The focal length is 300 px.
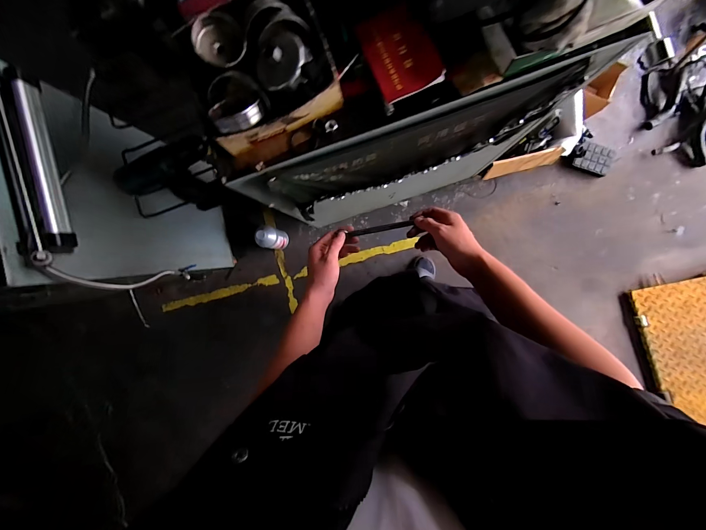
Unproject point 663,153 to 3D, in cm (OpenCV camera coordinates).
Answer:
(140.8, -50.5, 135.7)

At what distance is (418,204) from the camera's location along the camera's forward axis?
1.454 m

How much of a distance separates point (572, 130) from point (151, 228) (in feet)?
5.017

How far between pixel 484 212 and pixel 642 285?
76.5 cm

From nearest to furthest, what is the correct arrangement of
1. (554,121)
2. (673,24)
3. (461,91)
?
(461,91), (554,121), (673,24)

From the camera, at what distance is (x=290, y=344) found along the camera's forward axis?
47.7cm

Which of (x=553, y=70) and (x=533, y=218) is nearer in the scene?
(x=553, y=70)

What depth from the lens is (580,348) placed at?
381 millimetres

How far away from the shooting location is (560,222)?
4.637ft

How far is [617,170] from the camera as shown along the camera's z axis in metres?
1.367

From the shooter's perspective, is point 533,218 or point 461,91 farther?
point 533,218

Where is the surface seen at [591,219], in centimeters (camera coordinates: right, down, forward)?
(110.2, -21.2, 138.5)

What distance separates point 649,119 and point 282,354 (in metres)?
1.897

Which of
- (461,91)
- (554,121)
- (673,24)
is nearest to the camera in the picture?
(461,91)

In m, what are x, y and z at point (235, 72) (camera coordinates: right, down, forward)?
(-0.165, -0.270, 0.419)

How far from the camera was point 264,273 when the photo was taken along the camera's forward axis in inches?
59.00

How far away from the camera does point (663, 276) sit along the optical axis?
1.356 m

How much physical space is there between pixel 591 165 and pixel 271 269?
156.8cm

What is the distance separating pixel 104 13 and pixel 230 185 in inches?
13.10

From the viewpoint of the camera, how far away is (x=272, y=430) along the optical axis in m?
0.256

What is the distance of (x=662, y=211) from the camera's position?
136.9cm

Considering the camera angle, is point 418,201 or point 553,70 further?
point 418,201

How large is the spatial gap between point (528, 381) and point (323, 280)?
1.094 ft
